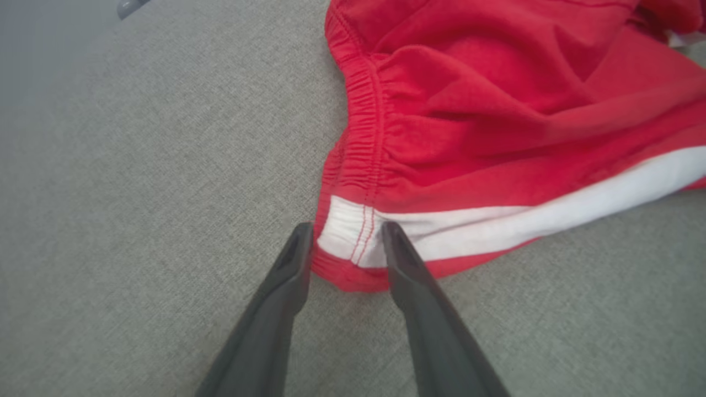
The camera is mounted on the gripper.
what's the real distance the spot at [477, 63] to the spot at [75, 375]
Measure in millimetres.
227 mm

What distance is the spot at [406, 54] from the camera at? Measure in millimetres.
124 mm

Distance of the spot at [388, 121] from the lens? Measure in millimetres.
124 mm

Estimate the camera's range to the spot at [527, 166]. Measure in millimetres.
126 mm

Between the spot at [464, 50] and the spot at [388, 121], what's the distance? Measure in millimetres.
45 mm

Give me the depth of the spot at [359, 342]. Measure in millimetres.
119 mm

